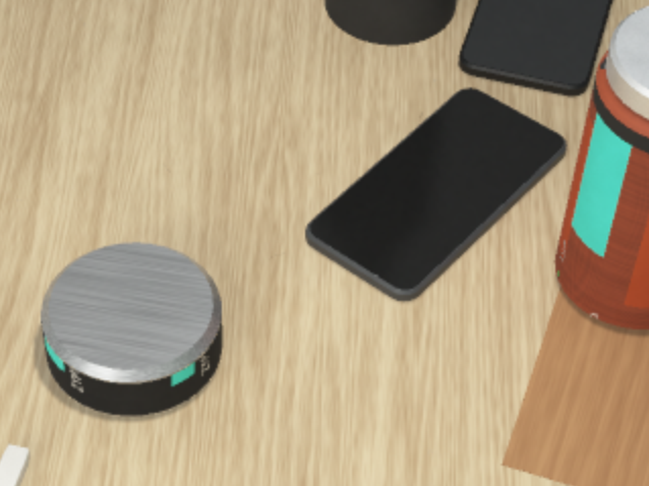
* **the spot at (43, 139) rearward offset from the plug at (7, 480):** 155 mm
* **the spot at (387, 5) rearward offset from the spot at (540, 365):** 127 mm
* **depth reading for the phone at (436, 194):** 875 mm
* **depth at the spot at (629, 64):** 734 mm
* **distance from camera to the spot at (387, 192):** 875 mm
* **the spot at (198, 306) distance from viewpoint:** 785 mm
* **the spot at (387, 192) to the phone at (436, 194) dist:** 25 mm
